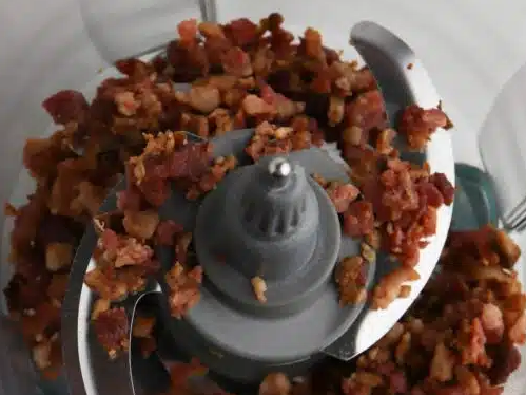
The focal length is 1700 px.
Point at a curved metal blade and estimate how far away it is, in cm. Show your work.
Position in the image: (437, 154)
Opposite edges: (383, 336), (402, 41)
Apparent size = sqrt((402 - 383)**2 + (336 - 41)**2) = 296 px
True size ~ 8.7 cm
Distance from the camera = focal length * true size / apparent size = 1700 * 8.7 / 296 = 50.0 cm
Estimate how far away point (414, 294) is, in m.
0.48
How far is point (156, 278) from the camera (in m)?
0.47
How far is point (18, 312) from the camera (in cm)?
49.8
